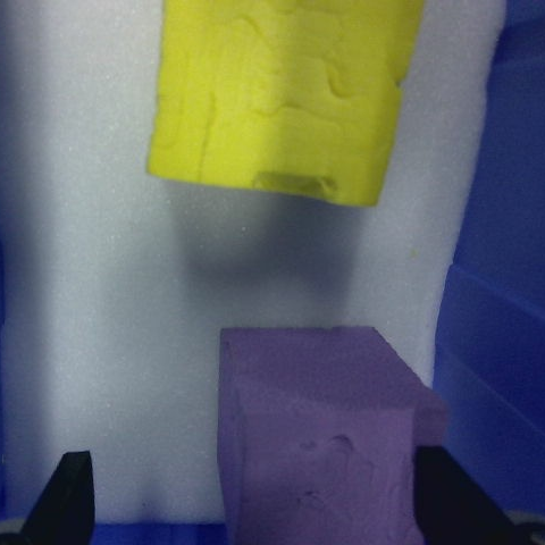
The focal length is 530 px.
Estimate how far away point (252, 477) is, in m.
0.150
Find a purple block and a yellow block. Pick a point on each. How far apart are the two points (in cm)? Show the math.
Purple block: at (318, 442), depth ~ 14.8 cm
Yellow block: at (279, 98), depth ~ 12.2 cm
Difference across the image ~ 8.9 cm
Depth difference = 14.8 - 12.2 = 2.6 cm
Total distance = sqrt(difference across the image**2 + depth difference**2) = sqrt(8.9**2 + 2.6**2) = 9.3 cm
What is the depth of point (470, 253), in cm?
18.7
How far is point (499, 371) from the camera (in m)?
0.169
